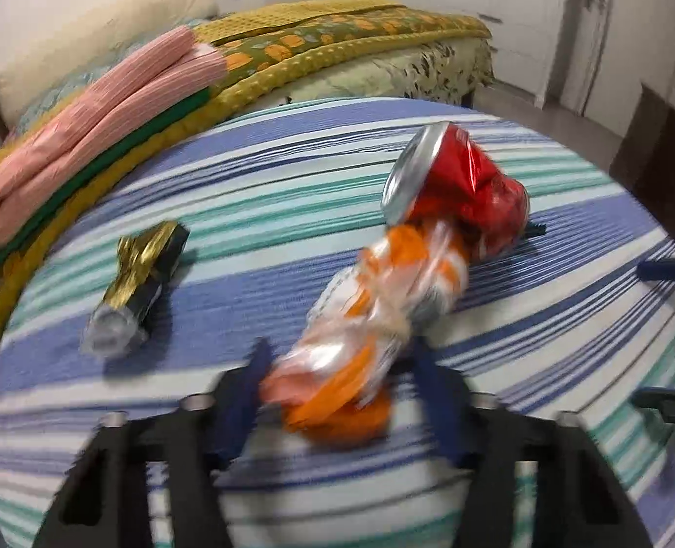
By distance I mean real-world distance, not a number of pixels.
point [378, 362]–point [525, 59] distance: 206.9cm
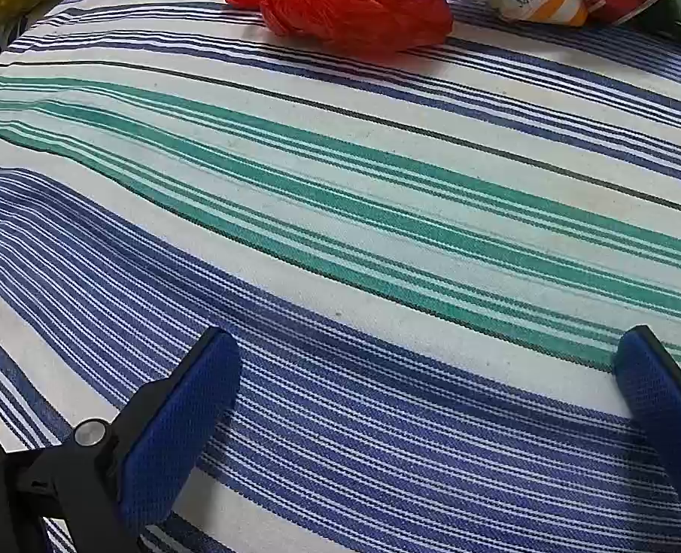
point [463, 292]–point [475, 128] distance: 6.3cm
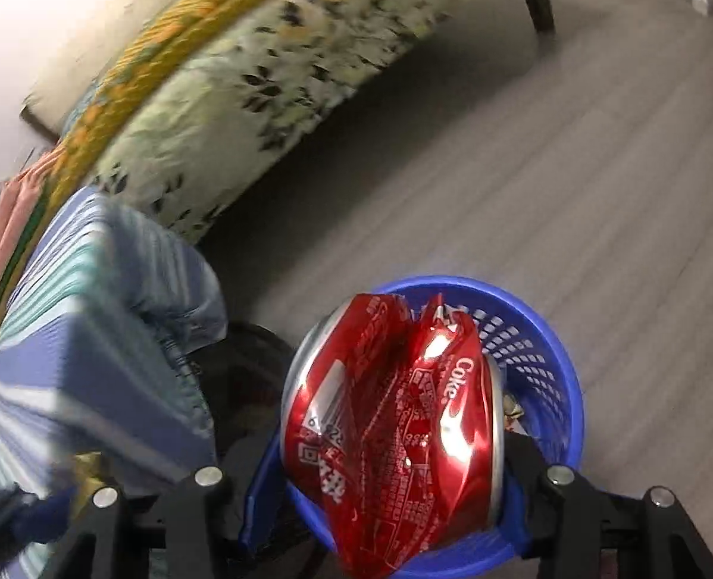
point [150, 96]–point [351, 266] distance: 49.4cm
